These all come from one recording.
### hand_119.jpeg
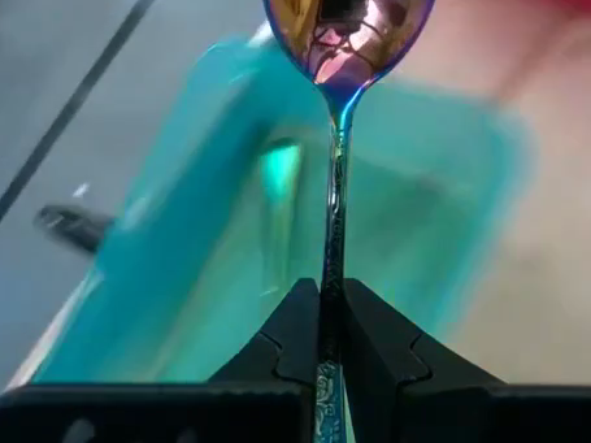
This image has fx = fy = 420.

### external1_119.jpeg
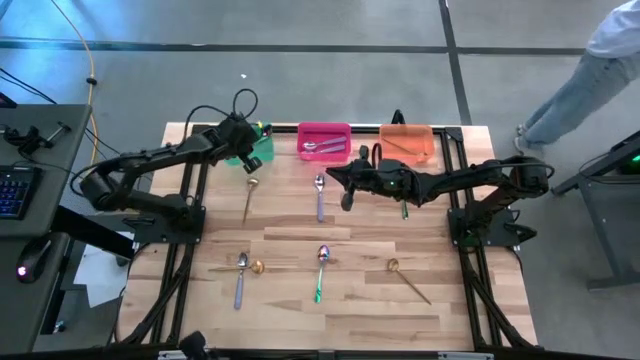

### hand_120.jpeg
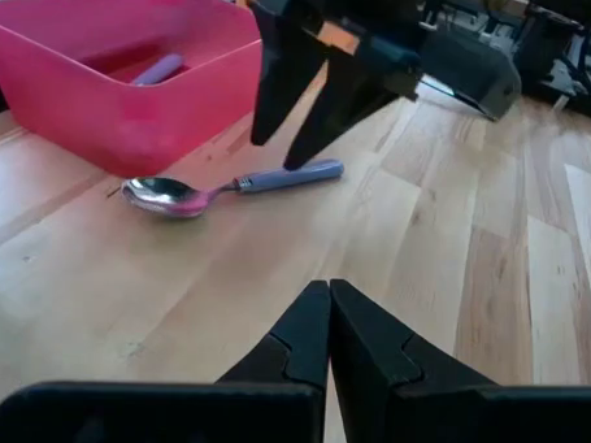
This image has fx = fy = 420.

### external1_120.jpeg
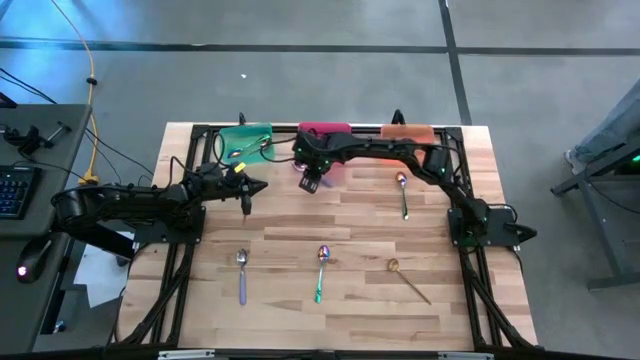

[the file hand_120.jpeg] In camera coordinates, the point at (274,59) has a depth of 23.8 centimeters.
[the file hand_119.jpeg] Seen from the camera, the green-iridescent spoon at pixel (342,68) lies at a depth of 8.8 centimeters.
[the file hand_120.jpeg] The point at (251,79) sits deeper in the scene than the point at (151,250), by 10.4 centimeters.
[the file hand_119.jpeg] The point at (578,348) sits 15.8 centimeters from the camera.
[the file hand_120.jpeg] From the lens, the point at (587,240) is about 33.6 centimeters away.
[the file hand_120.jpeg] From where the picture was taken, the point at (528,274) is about 28.5 centimeters away.
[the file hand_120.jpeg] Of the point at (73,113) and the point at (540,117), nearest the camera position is the point at (73,113).
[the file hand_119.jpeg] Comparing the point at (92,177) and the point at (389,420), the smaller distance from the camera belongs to the point at (389,420).
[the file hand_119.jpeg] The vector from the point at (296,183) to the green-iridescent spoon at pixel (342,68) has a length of 12.1 centimeters.
